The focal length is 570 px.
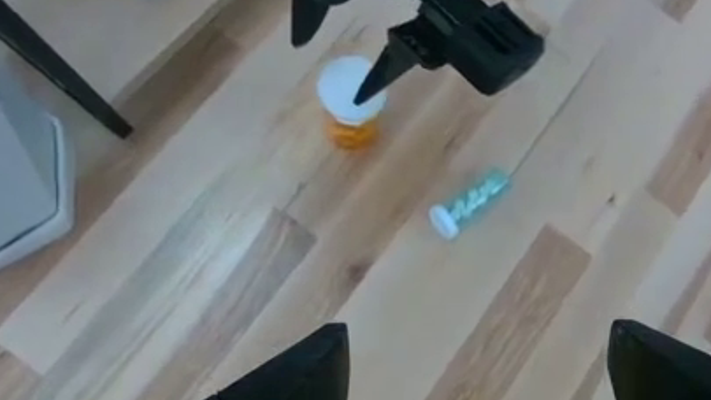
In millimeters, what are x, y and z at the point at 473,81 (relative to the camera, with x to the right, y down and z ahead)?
(57, -57, 273)

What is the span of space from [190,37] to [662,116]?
0.377 m

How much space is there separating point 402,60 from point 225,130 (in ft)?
0.616

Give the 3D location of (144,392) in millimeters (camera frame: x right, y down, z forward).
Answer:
(-142, 131, 395)

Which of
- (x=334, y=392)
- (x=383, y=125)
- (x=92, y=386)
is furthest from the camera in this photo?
(x=383, y=125)

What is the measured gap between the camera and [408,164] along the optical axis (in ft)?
1.453

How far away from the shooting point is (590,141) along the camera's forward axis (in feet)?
1.481

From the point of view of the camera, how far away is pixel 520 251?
0.425 metres

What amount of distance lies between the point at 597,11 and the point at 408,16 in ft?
0.545

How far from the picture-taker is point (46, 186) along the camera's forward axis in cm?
38.1

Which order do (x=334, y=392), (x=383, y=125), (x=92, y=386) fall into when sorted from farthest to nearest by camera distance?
(x=383, y=125) > (x=92, y=386) > (x=334, y=392)

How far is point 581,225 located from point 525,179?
0.057m

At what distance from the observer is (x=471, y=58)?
268 millimetres

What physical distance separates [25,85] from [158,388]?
0.783 ft

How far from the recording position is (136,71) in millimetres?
409

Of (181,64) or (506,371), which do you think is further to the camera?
(181,64)

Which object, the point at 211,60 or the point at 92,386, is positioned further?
the point at 211,60

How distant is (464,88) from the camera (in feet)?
1.511

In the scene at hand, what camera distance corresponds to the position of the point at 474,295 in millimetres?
416

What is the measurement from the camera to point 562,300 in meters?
0.415

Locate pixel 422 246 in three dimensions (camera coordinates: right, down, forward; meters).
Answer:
(0.051, 0.035, 0.425)

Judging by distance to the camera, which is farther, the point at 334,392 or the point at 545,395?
the point at 545,395

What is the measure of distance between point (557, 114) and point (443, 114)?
0.095m
